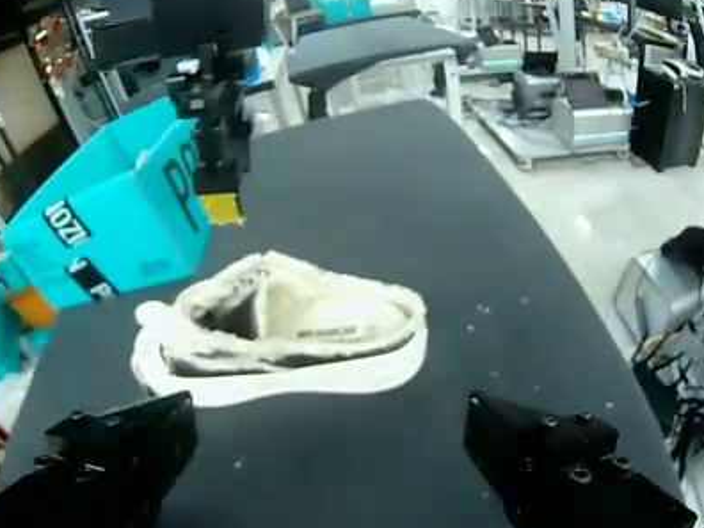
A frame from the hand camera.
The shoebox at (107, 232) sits 37.9 centimeters from the camera.
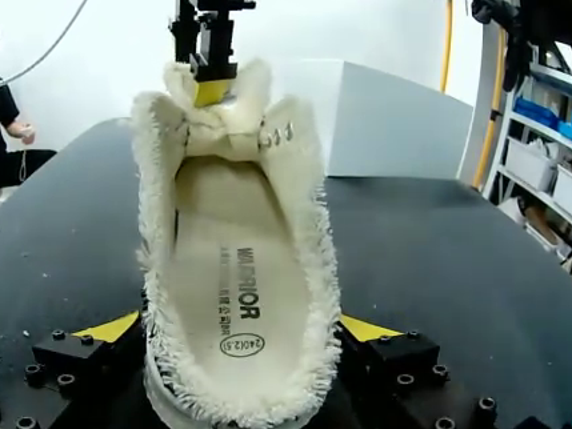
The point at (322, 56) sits 142.8 centimeters from the camera.
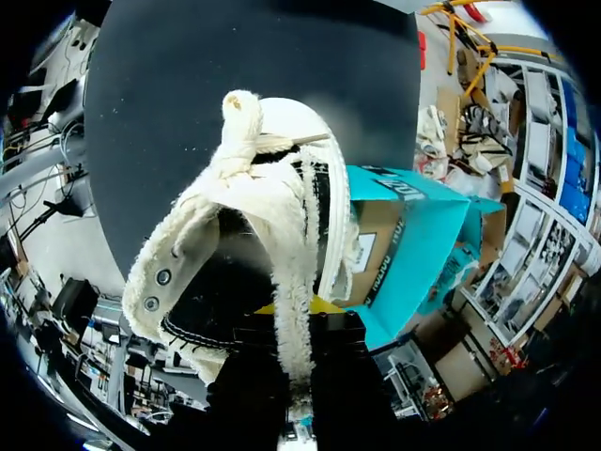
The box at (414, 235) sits 36.8 centimeters from the camera.
